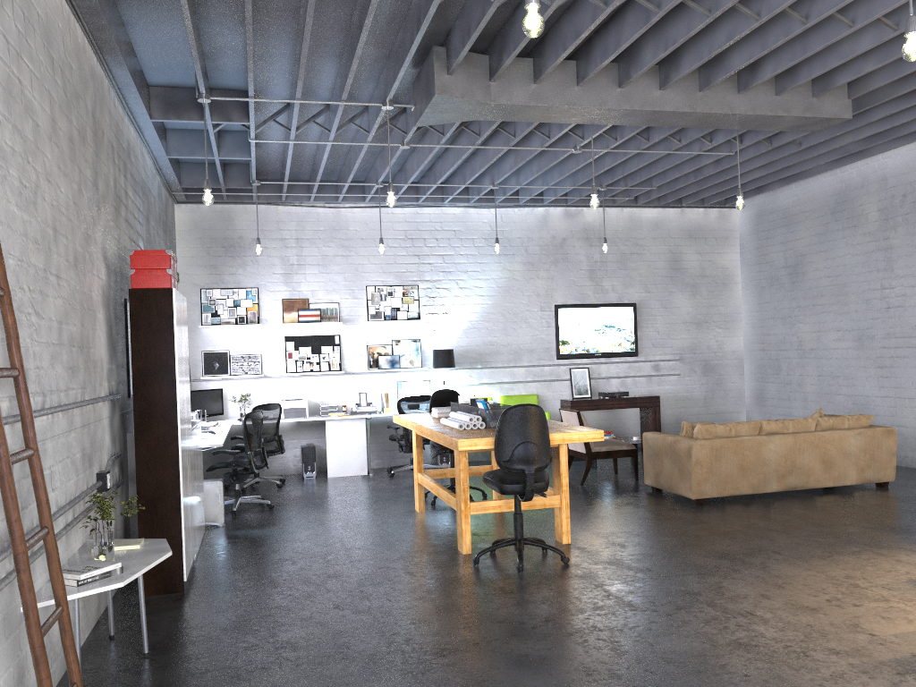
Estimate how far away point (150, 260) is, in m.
5.335
